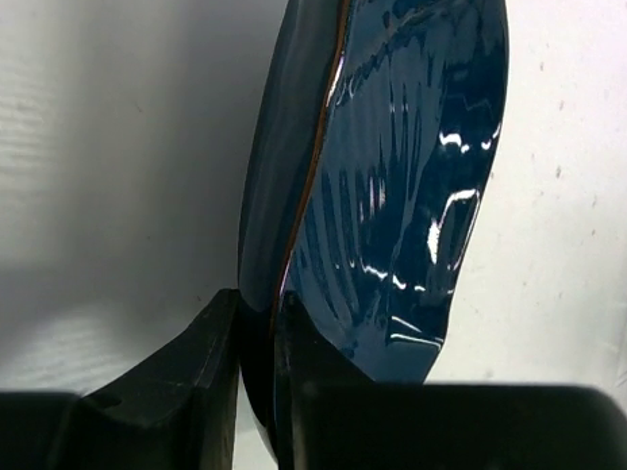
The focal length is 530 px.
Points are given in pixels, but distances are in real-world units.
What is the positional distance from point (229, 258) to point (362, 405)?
0.152 meters

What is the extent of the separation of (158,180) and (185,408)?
10.4 centimetres

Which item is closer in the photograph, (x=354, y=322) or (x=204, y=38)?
(x=204, y=38)

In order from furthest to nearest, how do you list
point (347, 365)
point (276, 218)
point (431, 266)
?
point (431, 266) → point (276, 218) → point (347, 365)

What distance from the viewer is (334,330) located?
0.580 ft

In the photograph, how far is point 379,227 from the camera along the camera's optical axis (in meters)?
0.182

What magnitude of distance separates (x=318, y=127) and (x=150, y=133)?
2.70 inches

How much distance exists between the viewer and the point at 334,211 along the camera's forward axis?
0.167m

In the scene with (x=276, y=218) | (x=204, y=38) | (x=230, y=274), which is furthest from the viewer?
(x=230, y=274)

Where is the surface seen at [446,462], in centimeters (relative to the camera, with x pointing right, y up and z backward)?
(0.8, -1.4, -3.1)

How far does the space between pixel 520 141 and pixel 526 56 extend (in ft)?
0.160

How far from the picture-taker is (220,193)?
0.175 m

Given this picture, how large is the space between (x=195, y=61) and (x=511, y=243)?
0.251 meters

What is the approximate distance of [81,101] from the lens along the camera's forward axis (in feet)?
0.447

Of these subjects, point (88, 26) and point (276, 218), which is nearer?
point (276, 218)

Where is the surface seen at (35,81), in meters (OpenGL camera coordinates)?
(-0.069, 0.038, -0.127)

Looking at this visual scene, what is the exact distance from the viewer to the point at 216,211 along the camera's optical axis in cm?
17.5

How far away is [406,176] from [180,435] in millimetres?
141

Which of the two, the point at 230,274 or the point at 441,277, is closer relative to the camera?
the point at 230,274

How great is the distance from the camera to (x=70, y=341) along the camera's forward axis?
146 millimetres

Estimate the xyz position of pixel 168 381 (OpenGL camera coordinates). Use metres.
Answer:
(-0.023, -0.023, -0.081)

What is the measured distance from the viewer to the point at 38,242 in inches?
5.30

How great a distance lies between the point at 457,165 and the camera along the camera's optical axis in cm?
19.6
